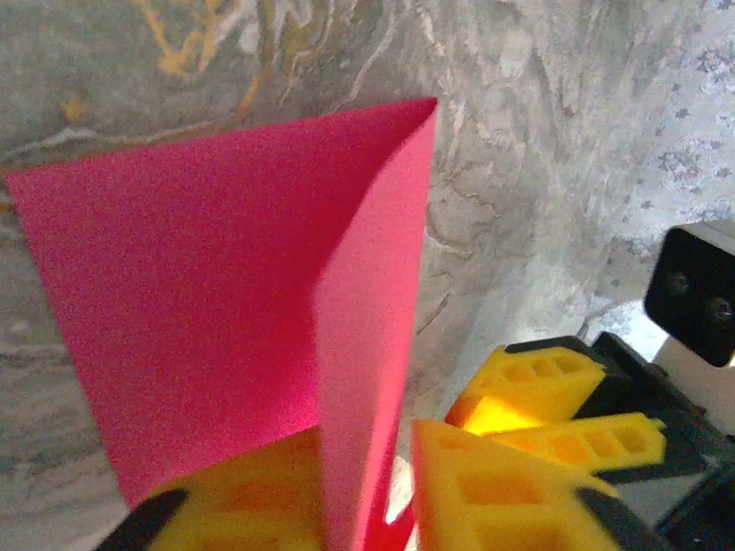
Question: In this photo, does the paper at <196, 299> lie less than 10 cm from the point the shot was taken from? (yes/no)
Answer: yes

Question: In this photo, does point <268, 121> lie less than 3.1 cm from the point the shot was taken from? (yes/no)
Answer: no

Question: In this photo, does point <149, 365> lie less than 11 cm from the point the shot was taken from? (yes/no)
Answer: yes

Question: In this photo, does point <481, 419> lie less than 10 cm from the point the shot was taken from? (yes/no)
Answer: no

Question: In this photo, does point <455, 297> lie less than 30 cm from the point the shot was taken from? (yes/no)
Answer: yes

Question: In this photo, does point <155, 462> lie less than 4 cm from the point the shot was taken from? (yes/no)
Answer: no

